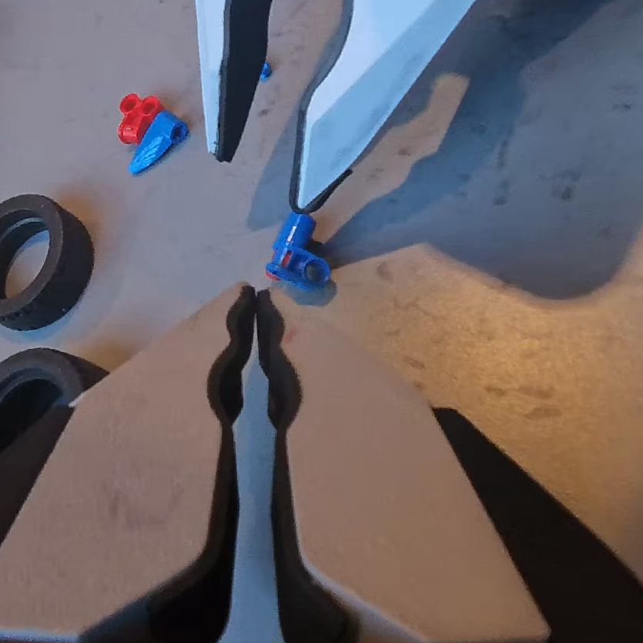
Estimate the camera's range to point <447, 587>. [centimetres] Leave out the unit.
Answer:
7.0
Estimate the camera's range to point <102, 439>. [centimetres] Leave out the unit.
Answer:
8.6
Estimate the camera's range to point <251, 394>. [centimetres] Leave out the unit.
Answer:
16.1
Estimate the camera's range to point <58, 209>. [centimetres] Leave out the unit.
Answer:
18.5
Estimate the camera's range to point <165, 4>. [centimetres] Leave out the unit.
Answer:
22.0
